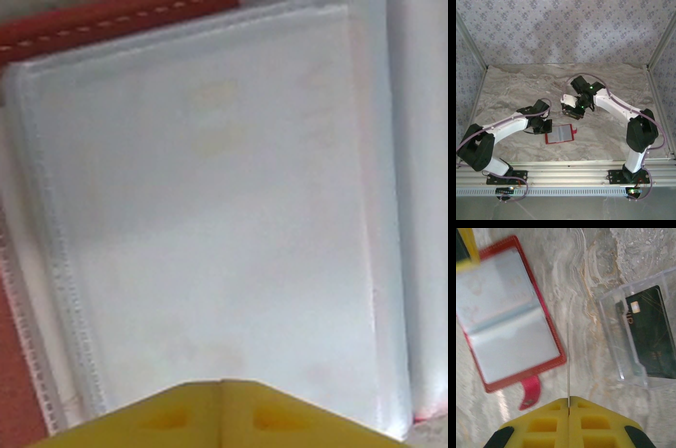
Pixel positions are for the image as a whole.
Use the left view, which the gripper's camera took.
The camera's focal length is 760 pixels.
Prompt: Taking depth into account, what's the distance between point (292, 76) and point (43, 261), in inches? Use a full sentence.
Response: From point (292, 76) to point (43, 261) it is 2 inches.

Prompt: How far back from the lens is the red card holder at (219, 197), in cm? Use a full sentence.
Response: The camera sees the red card holder at (219, 197) at a depth of 12 centimetres.

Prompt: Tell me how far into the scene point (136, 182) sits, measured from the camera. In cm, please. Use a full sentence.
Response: The camera sees point (136, 182) at a depth of 12 centimetres.

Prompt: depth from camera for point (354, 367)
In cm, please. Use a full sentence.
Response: Point (354, 367) appears at a camera distance of 15 centimetres.

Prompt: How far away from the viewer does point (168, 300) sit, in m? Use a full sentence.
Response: Along the camera's viewing axis, point (168, 300) is 0.13 metres out.

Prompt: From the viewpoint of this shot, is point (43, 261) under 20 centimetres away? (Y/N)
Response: Y

